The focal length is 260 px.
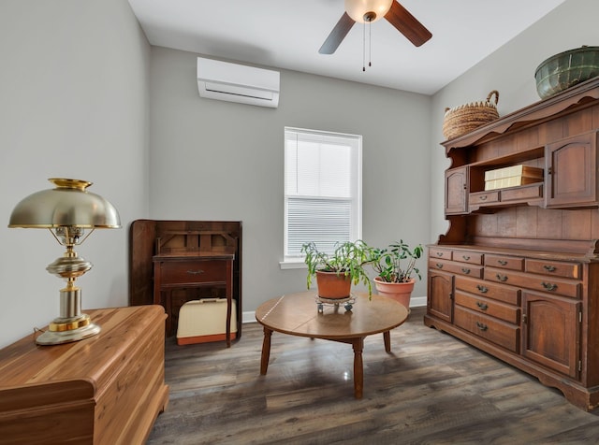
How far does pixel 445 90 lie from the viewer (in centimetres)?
332

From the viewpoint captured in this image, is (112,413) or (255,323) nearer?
(112,413)

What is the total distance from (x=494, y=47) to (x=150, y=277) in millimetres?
4105

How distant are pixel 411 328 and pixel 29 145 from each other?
315cm

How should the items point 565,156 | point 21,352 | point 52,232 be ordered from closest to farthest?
point 21,352, point 52,232, point 565,156

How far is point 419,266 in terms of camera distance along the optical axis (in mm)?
3471

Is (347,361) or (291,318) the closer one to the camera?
(291,318)

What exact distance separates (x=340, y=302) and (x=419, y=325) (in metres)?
1.51

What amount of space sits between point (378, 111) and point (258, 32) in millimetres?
1696

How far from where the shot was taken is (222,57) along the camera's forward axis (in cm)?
277

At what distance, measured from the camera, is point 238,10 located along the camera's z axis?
2197mm

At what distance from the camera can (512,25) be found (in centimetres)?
236

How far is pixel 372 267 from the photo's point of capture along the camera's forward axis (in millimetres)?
3268

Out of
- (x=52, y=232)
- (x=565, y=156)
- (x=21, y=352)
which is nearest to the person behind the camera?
(x=21, y=352)

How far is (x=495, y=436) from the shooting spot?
1317 mm

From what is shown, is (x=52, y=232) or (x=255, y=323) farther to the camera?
(x=255, y=323)

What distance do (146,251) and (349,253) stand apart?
1.86m

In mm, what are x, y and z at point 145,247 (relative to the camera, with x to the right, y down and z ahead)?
(-1416, 228, 2377)

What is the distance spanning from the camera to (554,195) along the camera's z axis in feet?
5.97

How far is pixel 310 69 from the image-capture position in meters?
2.98

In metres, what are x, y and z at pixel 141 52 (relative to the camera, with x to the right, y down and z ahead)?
(-1.45, -1.56, 2.38)

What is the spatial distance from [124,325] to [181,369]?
3.28 ft

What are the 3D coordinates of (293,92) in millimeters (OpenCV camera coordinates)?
(-70, -1512, 2994)
